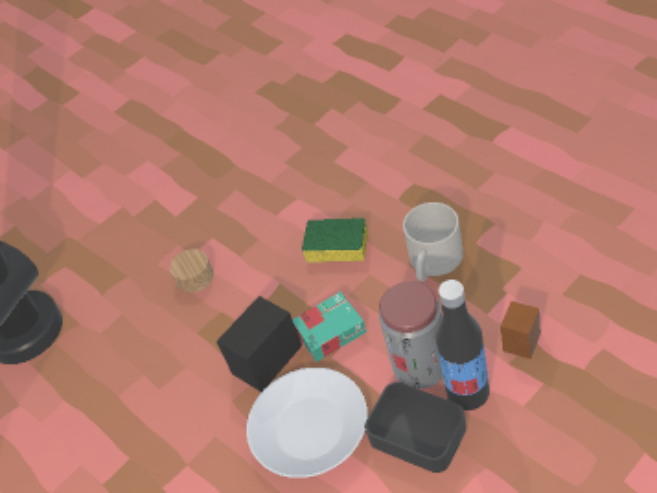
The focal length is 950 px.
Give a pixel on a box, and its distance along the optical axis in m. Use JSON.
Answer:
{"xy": [328, 326], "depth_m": 1.398}

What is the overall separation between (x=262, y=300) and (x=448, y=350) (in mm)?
312

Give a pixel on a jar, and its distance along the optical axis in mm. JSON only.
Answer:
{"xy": [411, 333], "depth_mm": 1236}

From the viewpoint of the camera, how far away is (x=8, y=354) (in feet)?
4.867

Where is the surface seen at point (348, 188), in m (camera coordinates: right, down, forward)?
(0.035, -0.098, 1.613)

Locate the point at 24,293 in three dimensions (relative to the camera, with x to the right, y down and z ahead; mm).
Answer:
(-456, 69, 1472)

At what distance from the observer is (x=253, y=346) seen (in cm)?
133.4

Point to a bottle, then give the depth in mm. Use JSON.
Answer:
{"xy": [461, 350], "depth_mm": 1192}

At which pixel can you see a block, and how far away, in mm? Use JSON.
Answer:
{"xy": [519, 330], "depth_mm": 1291}

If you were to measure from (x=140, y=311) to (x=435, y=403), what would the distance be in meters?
0.509

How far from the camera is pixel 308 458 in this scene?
129.7 cm

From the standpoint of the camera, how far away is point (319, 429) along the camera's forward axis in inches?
52.05

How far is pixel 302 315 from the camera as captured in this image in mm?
1420

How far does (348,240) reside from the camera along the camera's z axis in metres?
1.493

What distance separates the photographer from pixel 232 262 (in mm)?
1557

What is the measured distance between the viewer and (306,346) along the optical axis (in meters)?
1.409

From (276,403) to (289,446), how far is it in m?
0.067
